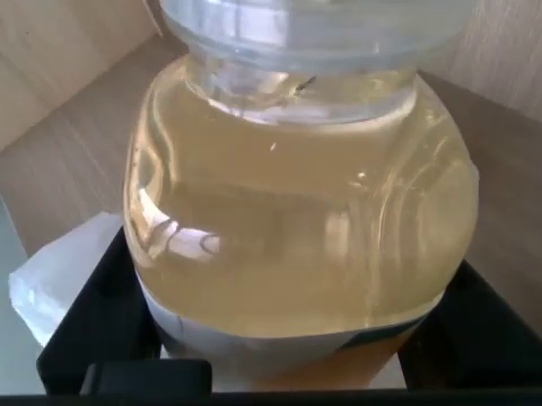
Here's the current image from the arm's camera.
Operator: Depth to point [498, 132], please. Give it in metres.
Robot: 0.382 m from the camera.
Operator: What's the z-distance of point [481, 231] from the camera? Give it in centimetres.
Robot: Maybe 33.3 cm.
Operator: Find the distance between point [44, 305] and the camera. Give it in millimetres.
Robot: Around 245 mm.
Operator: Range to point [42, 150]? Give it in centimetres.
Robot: Somewhere near 51.0 cm.
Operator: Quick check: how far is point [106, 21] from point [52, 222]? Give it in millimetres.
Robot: Close to 293 mm.
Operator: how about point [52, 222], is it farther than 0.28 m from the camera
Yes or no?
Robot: yes
